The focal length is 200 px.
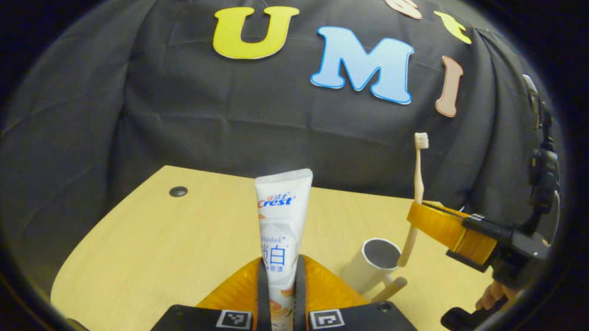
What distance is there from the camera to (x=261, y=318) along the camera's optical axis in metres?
0.058

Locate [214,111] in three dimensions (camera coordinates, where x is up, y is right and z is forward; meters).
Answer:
(0.259, -0.319, 0.708)

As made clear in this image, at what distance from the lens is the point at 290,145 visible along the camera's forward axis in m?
0.750

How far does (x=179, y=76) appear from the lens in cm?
64.6

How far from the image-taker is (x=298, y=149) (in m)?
0.754

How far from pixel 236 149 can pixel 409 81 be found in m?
0.791

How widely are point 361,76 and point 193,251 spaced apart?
820 millimetres

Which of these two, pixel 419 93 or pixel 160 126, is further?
pixel 160 126

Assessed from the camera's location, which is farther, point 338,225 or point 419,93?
point 419,93

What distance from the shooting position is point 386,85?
63.6cm

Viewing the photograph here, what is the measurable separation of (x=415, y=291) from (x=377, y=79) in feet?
2.564

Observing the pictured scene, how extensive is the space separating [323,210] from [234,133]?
0.482 metres

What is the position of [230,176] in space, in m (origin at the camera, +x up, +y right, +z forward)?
(-0.043, -0.233, 0.670)

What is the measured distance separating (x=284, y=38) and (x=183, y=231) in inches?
32.95

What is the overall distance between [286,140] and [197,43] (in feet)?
2.137

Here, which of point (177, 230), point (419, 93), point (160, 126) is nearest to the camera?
point (177, 230)

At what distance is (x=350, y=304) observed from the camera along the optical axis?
6.9 centimetres

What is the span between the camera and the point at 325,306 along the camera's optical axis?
0.068 meters

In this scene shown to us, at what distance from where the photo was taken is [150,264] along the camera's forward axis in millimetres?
231

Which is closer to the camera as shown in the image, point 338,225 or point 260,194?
point 260,194

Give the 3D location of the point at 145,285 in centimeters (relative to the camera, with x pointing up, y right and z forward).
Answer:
(-22.5, -24.9, 18.5)

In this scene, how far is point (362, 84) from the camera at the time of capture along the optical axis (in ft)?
2.151

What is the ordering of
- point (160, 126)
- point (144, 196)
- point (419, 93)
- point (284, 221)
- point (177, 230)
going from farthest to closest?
1. point (160, 126)
2. point (419, 93)
3. point (144, 196)
4. point (177, 230)
5. point (284, 221)
